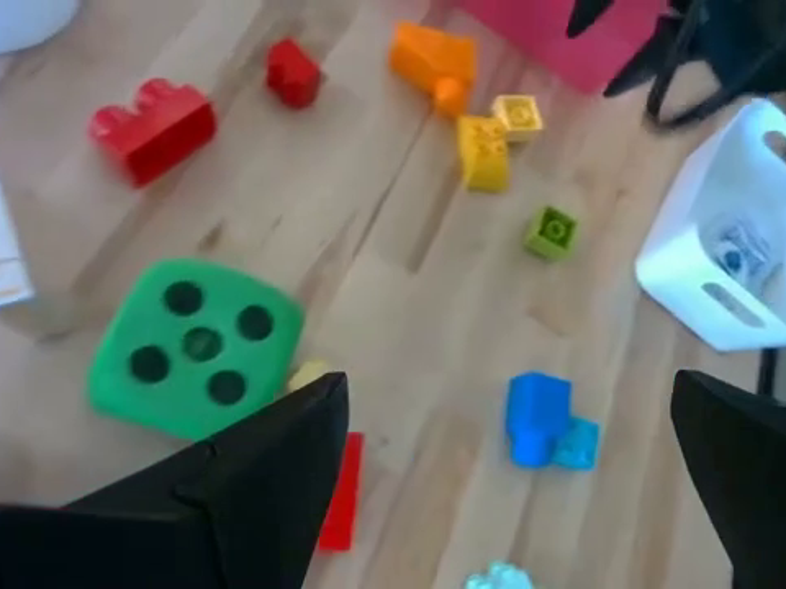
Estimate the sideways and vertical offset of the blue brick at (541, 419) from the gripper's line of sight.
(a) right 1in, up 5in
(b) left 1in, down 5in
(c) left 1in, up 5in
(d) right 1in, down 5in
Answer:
(d) right 1in, down 5in
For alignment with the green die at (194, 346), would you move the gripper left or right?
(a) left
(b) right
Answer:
(a) left
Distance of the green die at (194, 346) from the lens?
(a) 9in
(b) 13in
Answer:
(a) 9in
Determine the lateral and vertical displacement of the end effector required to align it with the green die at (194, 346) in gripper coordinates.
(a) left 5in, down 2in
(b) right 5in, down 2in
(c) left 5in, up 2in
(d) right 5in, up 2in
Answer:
(a) left 5in, down 2in
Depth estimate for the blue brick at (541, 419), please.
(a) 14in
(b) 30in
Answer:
(a) 14in
